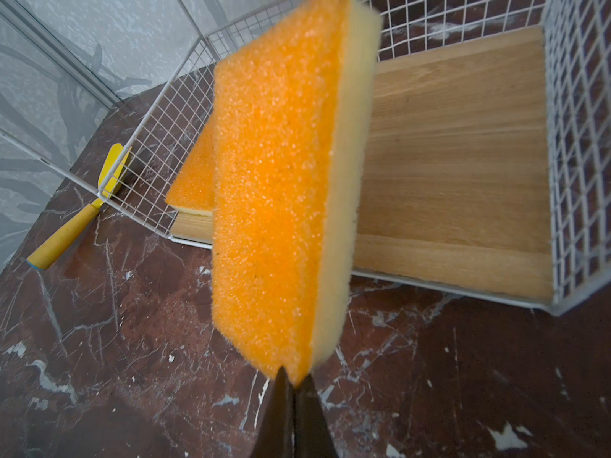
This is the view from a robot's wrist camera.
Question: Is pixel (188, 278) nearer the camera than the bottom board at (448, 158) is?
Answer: nope

